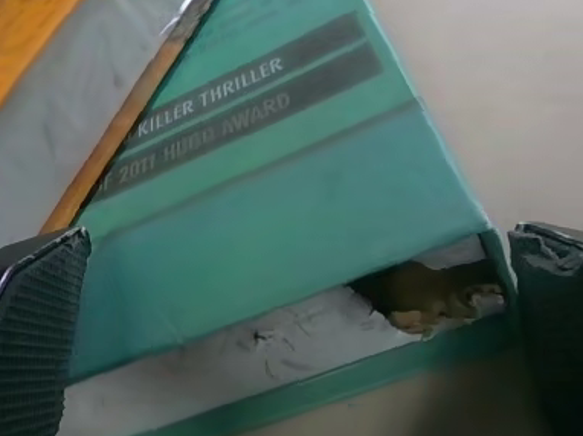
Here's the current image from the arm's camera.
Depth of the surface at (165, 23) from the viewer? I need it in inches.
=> 5.4
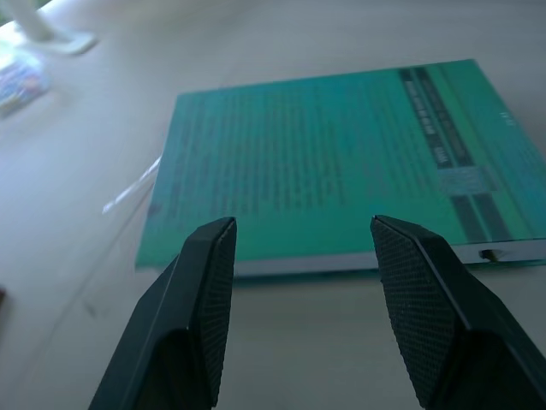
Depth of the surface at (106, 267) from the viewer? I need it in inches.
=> 9.0
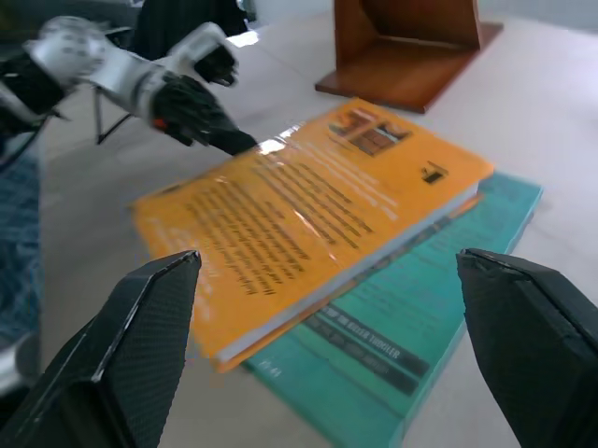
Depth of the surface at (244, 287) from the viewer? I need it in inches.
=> 9.5
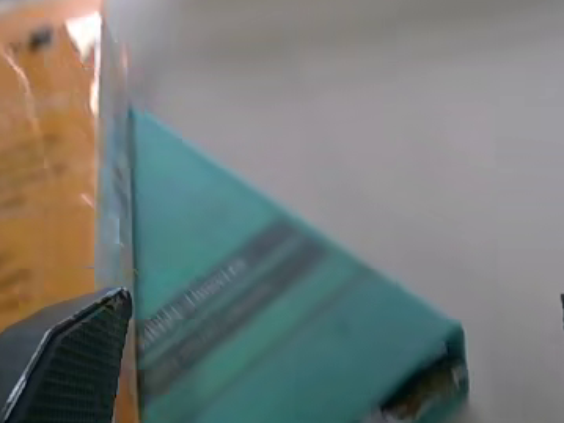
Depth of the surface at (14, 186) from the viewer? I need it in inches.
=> 6.0
